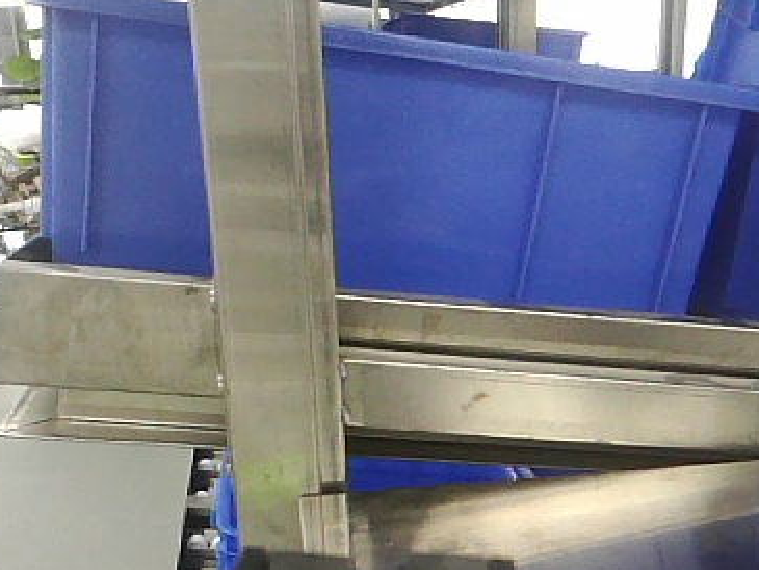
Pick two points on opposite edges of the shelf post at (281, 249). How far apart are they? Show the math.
Actual size ≈ 6.1 cm
Opposite edges: (213, 253), (334, 246)
Size in the image = √((334 - 213)² + (253 - 246)²) = 121 px
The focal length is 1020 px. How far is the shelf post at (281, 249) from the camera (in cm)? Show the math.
Distance = focal length · actual size / size in the image = 1020 · 6.1 / 121 = 51.4 cm
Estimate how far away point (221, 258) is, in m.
0.518
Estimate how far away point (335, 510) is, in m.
0.522
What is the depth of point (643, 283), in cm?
68.7
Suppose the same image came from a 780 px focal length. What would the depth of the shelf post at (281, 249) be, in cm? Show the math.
Distance = focal length · actual size / size in the image = 780 · 6.1 / 121 = 39.3 cm
